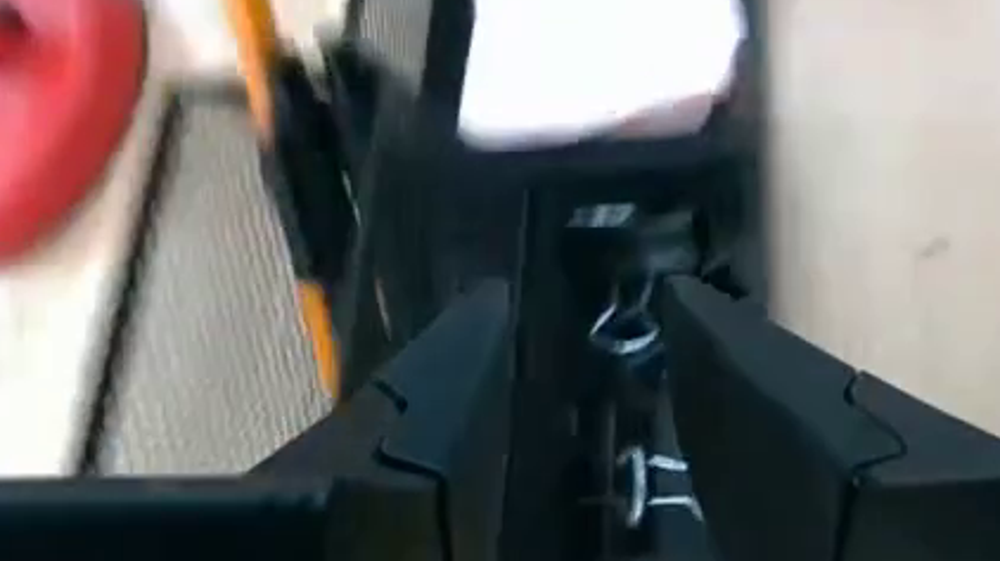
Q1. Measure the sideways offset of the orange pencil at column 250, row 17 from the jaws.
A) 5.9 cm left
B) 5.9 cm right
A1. A

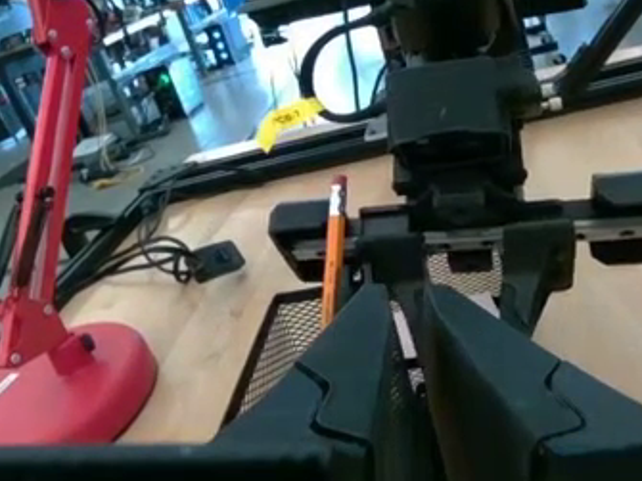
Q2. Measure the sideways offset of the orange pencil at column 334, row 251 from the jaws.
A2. 1.4 cm left.

